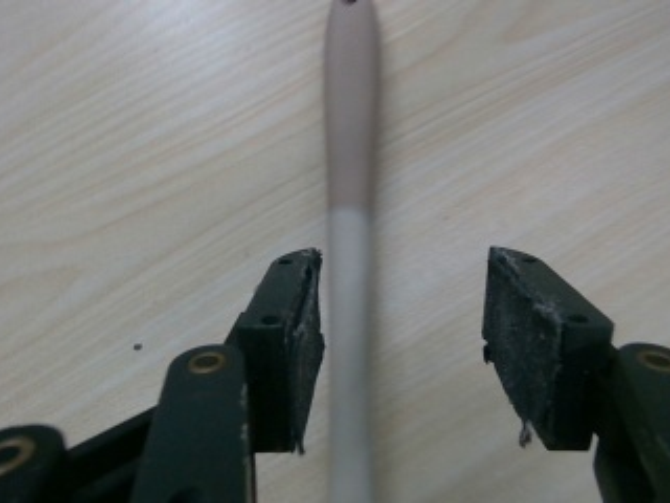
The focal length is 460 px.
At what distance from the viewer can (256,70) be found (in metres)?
0.209

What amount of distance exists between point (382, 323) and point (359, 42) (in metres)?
0.126

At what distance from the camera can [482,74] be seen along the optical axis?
0.616 feet

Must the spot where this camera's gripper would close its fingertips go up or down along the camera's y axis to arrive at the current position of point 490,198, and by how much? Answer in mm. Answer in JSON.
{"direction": "up", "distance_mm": 28}

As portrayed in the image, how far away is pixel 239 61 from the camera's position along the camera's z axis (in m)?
0.212

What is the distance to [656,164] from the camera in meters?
0.161

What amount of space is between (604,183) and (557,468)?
10.1 centimetres

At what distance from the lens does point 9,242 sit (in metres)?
0.192

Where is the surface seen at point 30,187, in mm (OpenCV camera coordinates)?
(-129, -27, 201)

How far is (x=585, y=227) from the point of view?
6.16 inches

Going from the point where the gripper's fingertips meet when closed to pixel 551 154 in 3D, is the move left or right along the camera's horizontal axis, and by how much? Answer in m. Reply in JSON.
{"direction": "right", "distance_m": 0.066}

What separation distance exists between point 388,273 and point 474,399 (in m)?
0.051

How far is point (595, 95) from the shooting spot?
0.176 m

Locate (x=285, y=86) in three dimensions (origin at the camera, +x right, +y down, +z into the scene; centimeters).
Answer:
(-2.1, -7.3, 20.3)

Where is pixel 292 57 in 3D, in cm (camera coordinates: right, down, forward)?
(-1.9, -8.9, 20.9)

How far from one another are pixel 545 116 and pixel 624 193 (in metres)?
0.043

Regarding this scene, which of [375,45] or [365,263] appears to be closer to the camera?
[365,263]

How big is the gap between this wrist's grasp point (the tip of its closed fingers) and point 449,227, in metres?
0.060

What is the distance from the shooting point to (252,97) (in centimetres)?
20.3

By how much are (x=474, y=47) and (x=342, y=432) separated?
165 millimetres

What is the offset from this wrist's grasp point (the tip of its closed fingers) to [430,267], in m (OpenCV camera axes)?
(0.017, -0.002, 0.049)

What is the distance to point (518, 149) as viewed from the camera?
172 mm

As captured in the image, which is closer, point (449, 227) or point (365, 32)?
point (449, 227)

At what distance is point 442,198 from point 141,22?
0.582ft

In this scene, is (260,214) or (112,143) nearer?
(260,214)
